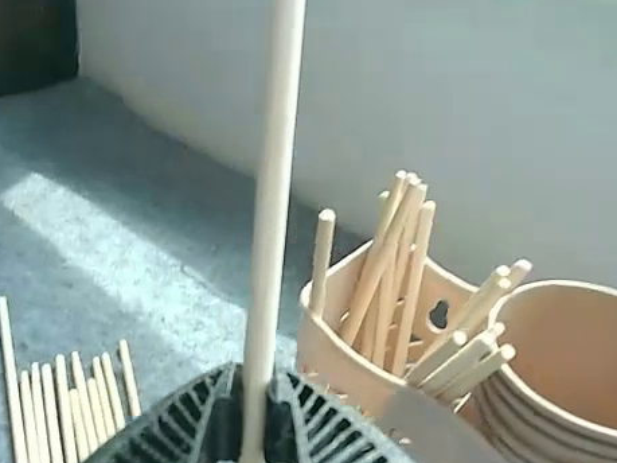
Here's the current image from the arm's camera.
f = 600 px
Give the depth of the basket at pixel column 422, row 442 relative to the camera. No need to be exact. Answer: It's 220 mm away.
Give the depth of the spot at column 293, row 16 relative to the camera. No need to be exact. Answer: It's 110 mm away.
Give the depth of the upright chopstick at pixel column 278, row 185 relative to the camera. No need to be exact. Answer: It's 115 mm away.
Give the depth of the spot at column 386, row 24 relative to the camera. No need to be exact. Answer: It's 486 mm away.
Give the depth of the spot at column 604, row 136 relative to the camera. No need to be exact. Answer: It's 418 mm away.
